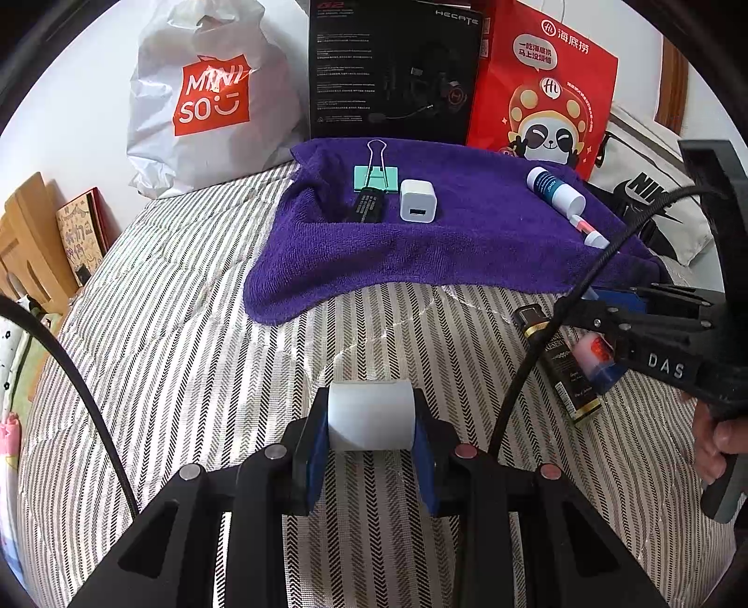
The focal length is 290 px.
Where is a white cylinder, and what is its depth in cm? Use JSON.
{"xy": [372, 416], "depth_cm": 9.8}
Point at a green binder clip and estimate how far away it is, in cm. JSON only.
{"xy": [383, 178], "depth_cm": 24.5}
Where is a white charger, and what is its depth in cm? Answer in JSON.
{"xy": [416, 193], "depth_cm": 19.9}
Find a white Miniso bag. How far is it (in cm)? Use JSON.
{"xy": [214, 100], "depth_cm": 18.6}
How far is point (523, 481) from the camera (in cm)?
6.7
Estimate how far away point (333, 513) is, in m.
0.095
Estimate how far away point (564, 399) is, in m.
0.123
